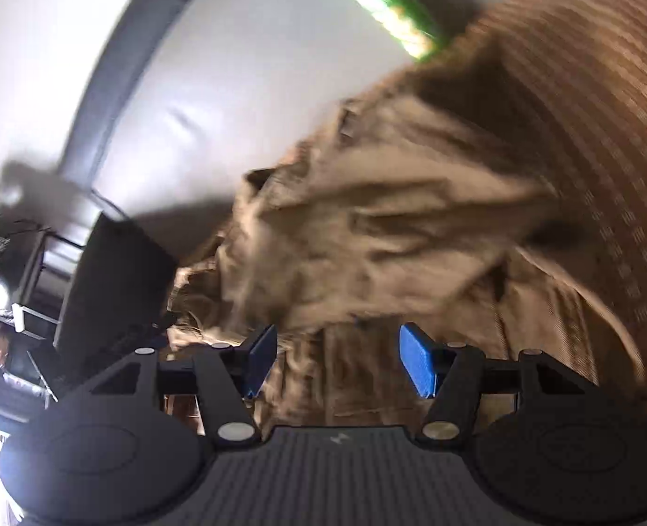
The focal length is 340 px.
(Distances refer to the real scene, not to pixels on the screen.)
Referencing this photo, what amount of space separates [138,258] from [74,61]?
52.4 cm

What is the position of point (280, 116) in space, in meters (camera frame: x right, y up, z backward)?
(-0.077, 0.258, -0.568)

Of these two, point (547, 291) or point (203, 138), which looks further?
point (203, 138)

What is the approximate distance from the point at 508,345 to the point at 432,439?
170 millimetres

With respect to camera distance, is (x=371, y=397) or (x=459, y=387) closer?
(x=459, y=387)

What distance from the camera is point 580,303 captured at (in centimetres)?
16.3

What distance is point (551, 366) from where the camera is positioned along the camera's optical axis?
0.238 feet

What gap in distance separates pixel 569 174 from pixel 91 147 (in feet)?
3.005

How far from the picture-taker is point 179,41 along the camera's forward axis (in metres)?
0.474

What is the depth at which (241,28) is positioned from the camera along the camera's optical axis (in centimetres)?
45.2

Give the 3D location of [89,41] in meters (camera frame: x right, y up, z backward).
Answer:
(-0.480, 0.439, -0.465)

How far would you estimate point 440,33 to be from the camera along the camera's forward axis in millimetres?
377

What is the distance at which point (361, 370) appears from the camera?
0.271 metres

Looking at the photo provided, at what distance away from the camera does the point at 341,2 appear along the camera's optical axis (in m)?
0.403

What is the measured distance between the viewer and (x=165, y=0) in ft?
1.360

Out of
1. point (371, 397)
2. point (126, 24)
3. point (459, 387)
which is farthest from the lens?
point (126, 24)

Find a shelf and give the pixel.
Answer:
[18, 280]

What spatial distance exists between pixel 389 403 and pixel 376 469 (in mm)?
209
